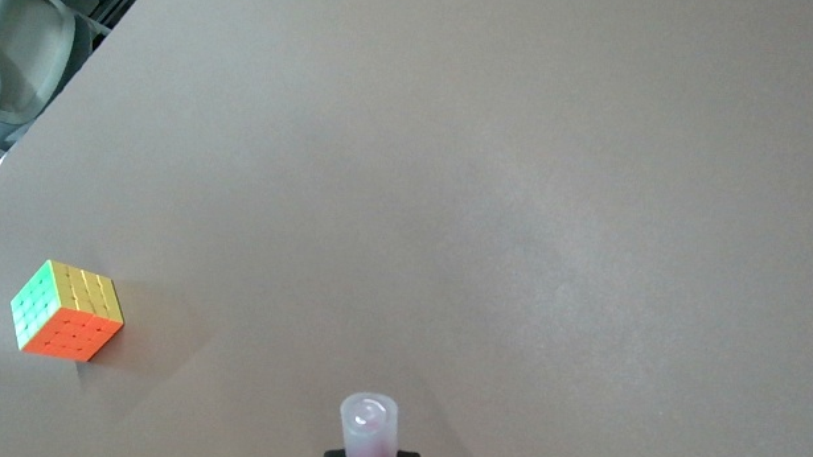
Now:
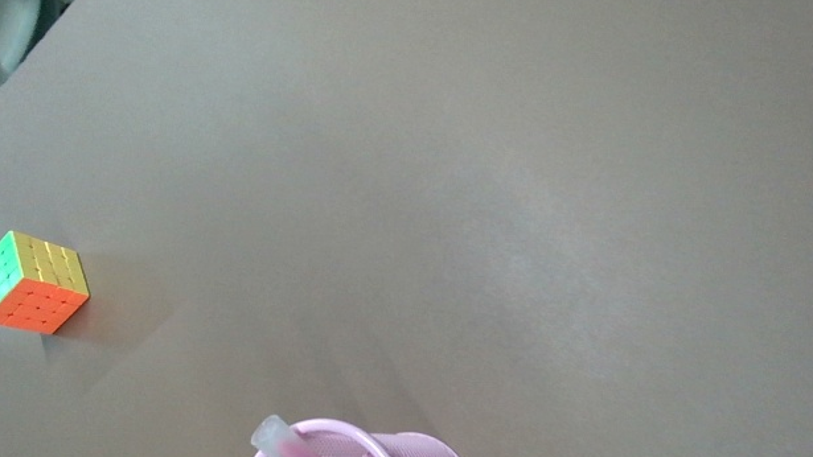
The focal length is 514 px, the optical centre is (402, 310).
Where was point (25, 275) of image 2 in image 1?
[62, 304]
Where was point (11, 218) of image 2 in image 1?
[49, 247]
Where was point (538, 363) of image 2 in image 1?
[590, 398]
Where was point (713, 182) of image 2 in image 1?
[775, 207]
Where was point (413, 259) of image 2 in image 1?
[453, 288]
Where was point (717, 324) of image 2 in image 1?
[786, 358]
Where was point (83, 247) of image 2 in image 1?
[118, 275]
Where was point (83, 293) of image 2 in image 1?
[118, 321]
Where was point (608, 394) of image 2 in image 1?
[667, 432]
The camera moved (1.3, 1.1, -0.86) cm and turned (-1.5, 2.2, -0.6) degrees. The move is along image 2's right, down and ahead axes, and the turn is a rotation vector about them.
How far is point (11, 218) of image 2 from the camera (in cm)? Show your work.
Match in image 1: (49, 247)
Lens distortion: small
Without the rotation = (49, 247) rotated by (1.5, -2.2, 0.6) degrees = (19, 227)
Disparity in y = 227 - 218 = 9 px, too small to triangulate
Depth ≈ 56.2 cm
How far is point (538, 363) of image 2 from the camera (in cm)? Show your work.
Match in image 1: (590, 398)
Lens distortion: small
Without the rotation = (590, 398) rotated by (1.5, -2.2, 0.6) degrees = (566, 385)
Disparity in x = 566 - 538 = 28 px
Pixels from centre = 566 - 402 = 164 px
Depth = (focal length · move right - pixels from centre · move ahead) / disparity = (514 · 1.3 - 164 · (-0.86)) / 28 = (668.2 - (-141.04)) / 28 = 809.24 / 28 = 28.9 cm
